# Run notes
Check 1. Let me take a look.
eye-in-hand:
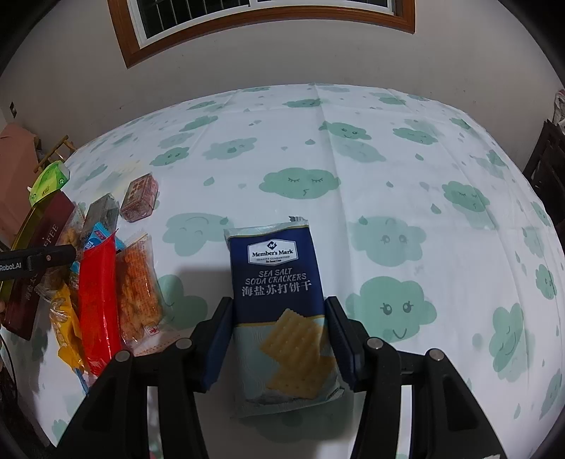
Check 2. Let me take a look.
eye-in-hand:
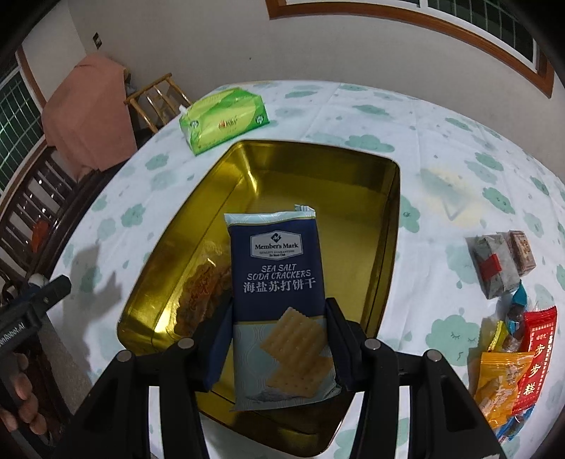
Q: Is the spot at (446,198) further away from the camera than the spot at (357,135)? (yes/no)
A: No
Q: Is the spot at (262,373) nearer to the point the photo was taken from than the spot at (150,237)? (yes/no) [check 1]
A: Yes
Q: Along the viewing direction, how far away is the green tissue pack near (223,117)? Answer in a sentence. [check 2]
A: The green tissue pack near (223,117) appears at a camera distance of 28.1 cm.
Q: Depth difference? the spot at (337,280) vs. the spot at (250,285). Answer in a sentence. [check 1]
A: The spot at (337,280) sits deeper in the scene than the spot at (250,285), by 2.1 cm.
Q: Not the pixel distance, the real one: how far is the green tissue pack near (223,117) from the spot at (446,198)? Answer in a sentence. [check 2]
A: As the crow flies, the green tissue pack near (223,117) to the spot at (446,198) is 32.2 cm.
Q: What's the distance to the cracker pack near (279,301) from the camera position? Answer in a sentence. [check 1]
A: From the lens, the cracker pack near (279,301) is about 10.9 cm away.
